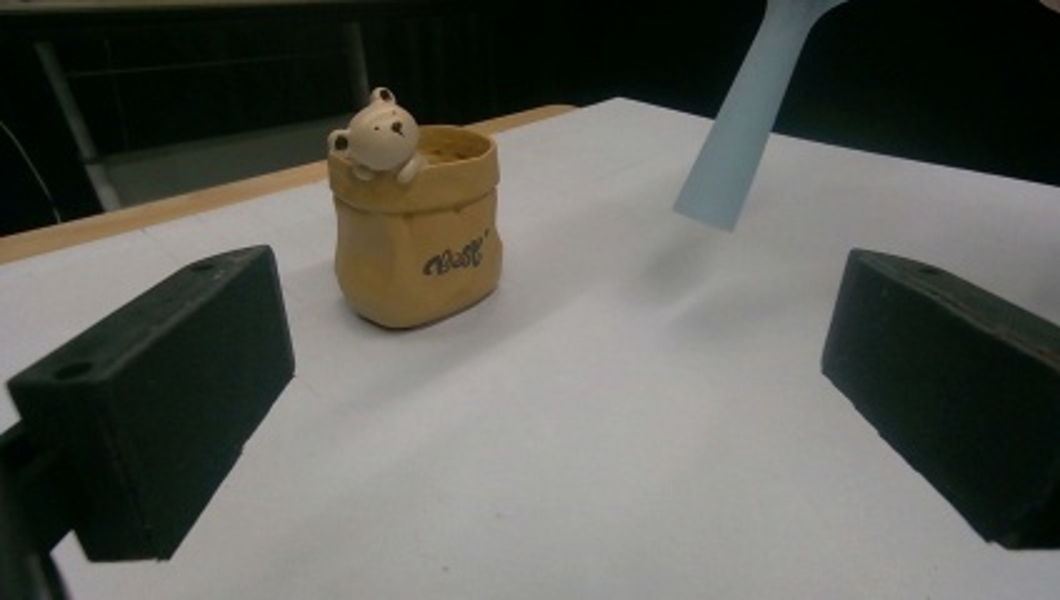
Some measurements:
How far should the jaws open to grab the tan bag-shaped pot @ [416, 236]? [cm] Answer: 7.2 cm.
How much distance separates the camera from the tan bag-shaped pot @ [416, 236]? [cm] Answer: 23.5 cm.
